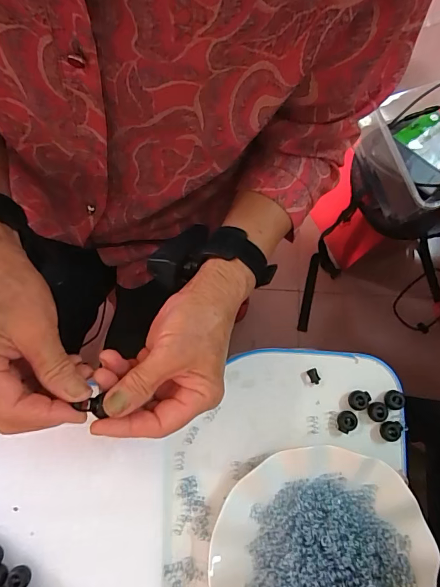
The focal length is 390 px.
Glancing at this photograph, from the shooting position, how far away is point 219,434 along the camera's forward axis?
36.5 cm

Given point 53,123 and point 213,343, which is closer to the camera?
point 213,343

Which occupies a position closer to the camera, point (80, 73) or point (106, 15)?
point (106, 15)

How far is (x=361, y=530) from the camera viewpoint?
328 mm

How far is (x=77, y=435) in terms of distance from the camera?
0.359 metres

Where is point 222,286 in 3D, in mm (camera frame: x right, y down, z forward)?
(2, -6, 306)

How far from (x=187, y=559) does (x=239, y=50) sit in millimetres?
401

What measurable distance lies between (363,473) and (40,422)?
268 mm

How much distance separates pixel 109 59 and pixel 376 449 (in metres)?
0.383

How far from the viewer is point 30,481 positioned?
35.0 centimetres

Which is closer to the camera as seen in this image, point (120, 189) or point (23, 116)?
point (23, 116)

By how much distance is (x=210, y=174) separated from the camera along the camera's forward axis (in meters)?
0.363

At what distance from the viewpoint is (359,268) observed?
1.179 m

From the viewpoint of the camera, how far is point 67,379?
0.265 m

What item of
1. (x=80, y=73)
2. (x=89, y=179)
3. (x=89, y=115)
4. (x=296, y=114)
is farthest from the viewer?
(x=89, y=179)

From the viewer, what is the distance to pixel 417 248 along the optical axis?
42.25 inches

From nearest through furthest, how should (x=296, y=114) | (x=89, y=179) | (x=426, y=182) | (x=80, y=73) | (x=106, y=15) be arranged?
(x=106, y=15) < (x=80, y=73) < (x=296, y=114) < (x=89, y=179) < (x=426, y=182)

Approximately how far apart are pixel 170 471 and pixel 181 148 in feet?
0.956

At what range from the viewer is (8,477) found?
13.84 inches

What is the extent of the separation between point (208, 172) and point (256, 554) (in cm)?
33.8

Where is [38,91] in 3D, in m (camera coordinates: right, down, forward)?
(-0.131, -0.145, 0.282)

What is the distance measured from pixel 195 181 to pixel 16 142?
15.9cm

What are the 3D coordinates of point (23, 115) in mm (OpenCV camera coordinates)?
(-159, -144, 316)
